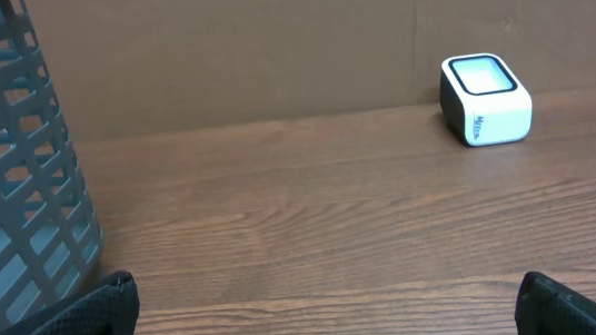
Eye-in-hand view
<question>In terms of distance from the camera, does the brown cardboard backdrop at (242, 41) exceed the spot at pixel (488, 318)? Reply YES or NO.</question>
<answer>YES</answer>
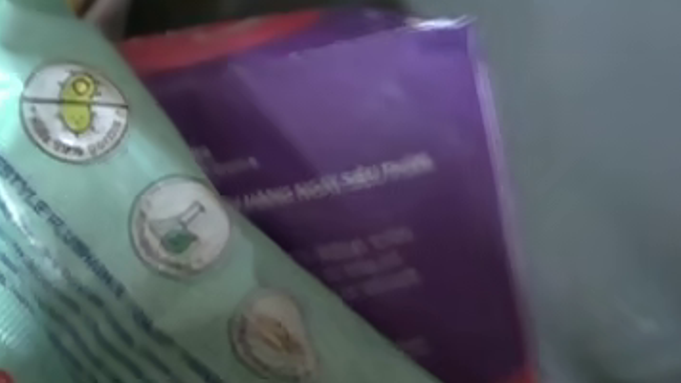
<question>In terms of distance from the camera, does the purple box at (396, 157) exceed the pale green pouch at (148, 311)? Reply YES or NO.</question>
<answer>YES</answer>
